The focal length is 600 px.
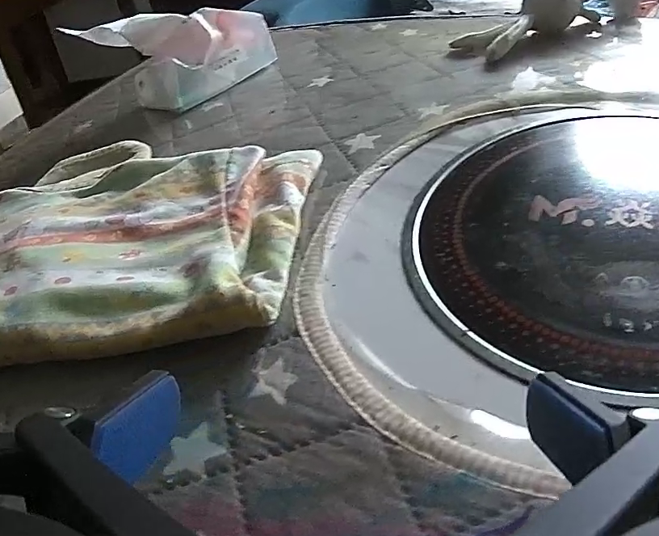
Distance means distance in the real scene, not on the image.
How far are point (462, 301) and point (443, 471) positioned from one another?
8.7 cm

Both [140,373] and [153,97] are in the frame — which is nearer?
[140,373]

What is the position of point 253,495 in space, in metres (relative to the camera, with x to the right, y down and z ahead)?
(-0.026, 0.078, 0.194)

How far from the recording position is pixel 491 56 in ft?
1.498

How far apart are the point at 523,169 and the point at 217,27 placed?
0.339 m

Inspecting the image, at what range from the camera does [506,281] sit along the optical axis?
0.257 m

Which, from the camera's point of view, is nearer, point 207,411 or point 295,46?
point 207,411

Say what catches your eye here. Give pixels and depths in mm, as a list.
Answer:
- round cooktop (635,241): 254 mm

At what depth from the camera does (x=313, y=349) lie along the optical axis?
245 mm

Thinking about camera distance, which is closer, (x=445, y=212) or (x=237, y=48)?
(x=445, y=212)

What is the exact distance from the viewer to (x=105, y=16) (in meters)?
2.567

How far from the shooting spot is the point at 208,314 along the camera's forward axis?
9.79 inches

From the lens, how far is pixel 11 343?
0.263 metres

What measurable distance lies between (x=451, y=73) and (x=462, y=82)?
25mm

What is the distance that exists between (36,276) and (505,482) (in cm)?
24.7

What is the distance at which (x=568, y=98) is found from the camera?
0.382 meters

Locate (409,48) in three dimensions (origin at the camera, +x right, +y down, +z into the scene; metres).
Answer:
(0.074, -0.204, 0.529)

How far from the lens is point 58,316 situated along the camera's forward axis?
268 mm
